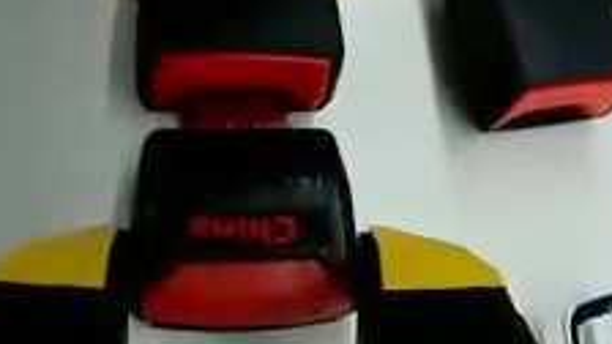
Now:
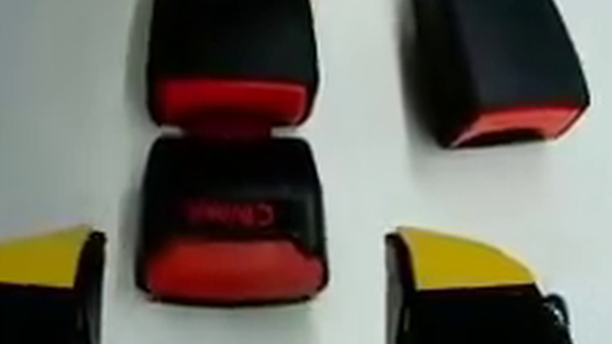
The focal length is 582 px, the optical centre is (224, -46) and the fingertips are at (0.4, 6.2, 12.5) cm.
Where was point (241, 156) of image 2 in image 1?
[250, 155]
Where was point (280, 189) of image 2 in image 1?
[298, 196]
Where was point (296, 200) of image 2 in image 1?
[319, 209]
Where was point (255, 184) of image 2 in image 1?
[268, 189]
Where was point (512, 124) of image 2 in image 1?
[558, 101]
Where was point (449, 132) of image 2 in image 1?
[488, 113]
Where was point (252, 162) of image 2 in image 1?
[266, 157]
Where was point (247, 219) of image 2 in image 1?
[263, 235]
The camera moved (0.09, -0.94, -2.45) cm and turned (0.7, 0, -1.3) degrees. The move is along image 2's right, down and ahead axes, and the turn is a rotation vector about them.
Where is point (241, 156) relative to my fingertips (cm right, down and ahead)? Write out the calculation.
Match in image 1: (250, 155)
Lens distortion: small
Corrected for the turn = (250, 155) rotated by (-0.7, 0, 1.3) degrees = (245, 164)
Parallax in y = 164 − 156 = 8 px, too small to triangulate
Depth ≈ 15.1 cm
Right of the camera ≈ 0.5 cm
Down from the camera ≈ 5.5 cm
Offset = (right, down, depth) − fingertips = (0.5, 5.5, 15.1) − (0.4, 6.2, 12.5) = (0.1, -0.7, 2.6) cm
Would closing now pinch that exact spot? no
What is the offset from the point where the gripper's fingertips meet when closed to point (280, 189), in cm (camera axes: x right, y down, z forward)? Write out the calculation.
Match in image 1: (298, 196)
Lens distortion: too large to triangulate
Depth ≈ 14.3 cm
Right of the camera ≈ 1.4 cm
Down from the camera ≈ 6.1 cm
Offset = (right, down, depth) − fingertips = (1.4, 6.1, 14.3) − (0.4, 6.2, 12.5) = (1.0, -0.1, 1.8) cm
Would closing now pinch that exact spot? no
